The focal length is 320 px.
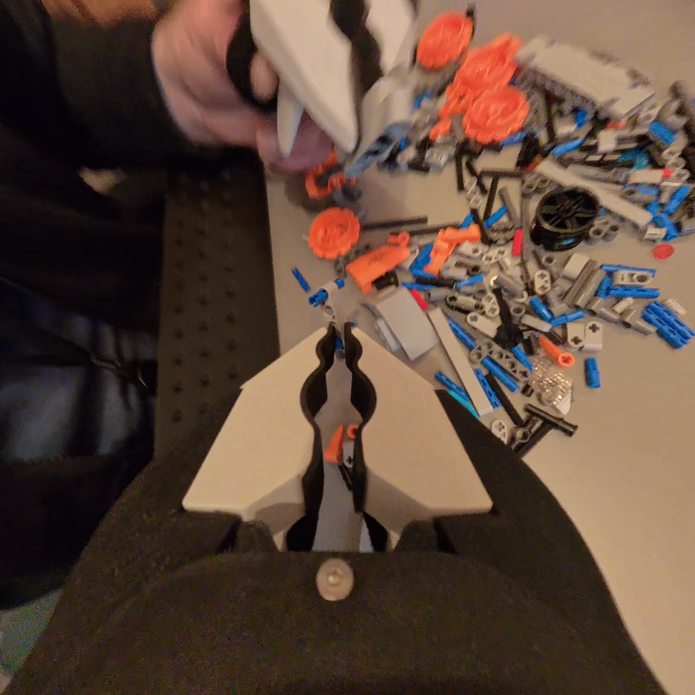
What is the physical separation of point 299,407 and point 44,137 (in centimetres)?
37.5

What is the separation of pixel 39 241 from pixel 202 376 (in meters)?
0.14

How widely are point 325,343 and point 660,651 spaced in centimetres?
19.0

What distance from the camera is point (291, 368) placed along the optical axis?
0.334ft

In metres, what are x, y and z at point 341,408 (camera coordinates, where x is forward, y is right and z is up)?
(0.208, -0.004, -0.041)

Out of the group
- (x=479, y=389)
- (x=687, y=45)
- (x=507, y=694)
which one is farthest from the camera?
(x=687, y=45)

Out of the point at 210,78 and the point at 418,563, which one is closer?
the point at 418,563

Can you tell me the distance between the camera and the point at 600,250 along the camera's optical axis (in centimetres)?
19.2

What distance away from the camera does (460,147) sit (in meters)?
0.23

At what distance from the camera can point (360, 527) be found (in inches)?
7.15

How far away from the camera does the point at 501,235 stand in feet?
0.69

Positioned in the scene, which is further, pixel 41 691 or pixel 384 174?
pixel 384 174

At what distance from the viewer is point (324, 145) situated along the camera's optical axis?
20.9 centimetres

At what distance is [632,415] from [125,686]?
211mm

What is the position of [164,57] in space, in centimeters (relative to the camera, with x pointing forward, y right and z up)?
(21.0, -11.8, 18.6)

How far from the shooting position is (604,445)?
0.16 metres

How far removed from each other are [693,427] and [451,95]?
259 millimetres

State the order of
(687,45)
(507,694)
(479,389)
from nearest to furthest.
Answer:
(507,694)
(479,389)
(687,45)

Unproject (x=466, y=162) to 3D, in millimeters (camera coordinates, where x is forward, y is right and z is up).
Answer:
(231, 83, 128)

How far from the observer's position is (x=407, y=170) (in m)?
0.25

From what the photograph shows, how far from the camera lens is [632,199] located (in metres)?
0.19

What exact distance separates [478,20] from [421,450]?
36.1 centimetres

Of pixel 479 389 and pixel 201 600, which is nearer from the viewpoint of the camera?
pixel 201 600
